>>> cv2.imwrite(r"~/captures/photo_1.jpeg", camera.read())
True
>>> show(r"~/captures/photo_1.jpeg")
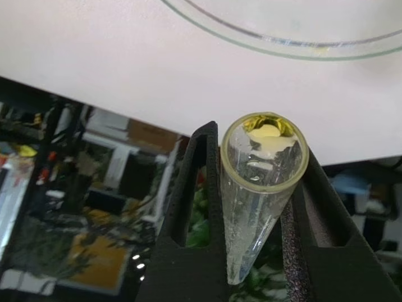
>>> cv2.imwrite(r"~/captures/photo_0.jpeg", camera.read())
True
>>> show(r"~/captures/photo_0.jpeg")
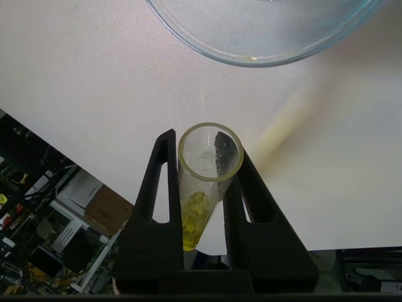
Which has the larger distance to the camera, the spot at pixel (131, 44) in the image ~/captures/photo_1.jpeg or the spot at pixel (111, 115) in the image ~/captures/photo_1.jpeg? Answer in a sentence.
Of the spot at pixel (131, 44) in the image ~/captures/photo_1.jpeg and the spot at pixel (111, 115) in the image ~/captures/photo_1.jpeg, the more distant from the viewpoint is the spot at pixel (111, 115) in the image ~/captures/photo_1.jpeg.
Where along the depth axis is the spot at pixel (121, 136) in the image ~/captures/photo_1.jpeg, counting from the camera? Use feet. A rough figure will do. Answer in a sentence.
In camera coordinates, the spot at pixel (121, 136) in the image ~/captures/photo_1.jpeg has a depth of 9 ft.
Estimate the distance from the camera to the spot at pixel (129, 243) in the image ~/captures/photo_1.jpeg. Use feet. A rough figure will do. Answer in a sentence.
From the lens, the spot at pixel (129, 243) in the image ~/captures/photo_1.jpeg is about 11 ft away.
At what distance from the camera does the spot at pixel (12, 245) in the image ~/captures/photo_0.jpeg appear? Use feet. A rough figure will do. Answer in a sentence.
Along the camera's viewing axis, the spot at pixel (12, 245) in the image ~/captures/photo_0.jpeg is 7 ft out.
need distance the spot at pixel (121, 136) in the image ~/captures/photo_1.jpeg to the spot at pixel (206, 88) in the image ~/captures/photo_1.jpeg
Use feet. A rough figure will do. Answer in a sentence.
The real-world distance between the spot at pixel (121, 136) in the image ~/captures/photo_1.jpeg and the spot at pixel (206, 88) in the image ~/captures/photo_1.jpeg is approximately 8 ft.
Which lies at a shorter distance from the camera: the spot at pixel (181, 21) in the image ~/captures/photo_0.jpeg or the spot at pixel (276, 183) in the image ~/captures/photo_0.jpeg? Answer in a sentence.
Of the spot at pixel (181, 21) in the image ~/captures/photo_0.jpeg and the spot at pixel (276, 183) in the image ~/captures/photo_0.jpeg, the camera is closer to the spot at pixel (181, 21) in the image ~/captures/photo_0.jpeg.
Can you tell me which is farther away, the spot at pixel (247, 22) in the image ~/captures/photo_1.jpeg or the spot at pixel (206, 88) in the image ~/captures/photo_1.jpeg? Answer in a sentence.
Comparing the spot at pixel (247, 22) in the image ~/captures/photo_1.jpeg with the spot at pixel (206, 88) in the image ~/captures/photo_1.jpeg, the object at greater depth is the spot at pixel (206, 88) in the image ~/captures/photo_1.jpeg.
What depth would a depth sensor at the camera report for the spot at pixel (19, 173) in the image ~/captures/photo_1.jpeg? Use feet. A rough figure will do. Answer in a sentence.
The spot at pixel (19, 173) in the image ~/captures/photo_1.jpeg appears at a camera distance of 8 ft.
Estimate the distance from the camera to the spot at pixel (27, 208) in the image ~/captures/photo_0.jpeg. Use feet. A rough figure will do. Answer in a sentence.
The spot at pixel (27, 208) in the image ~/captures/photo_0.jpeg lies at roughly 6 ft from the camera.
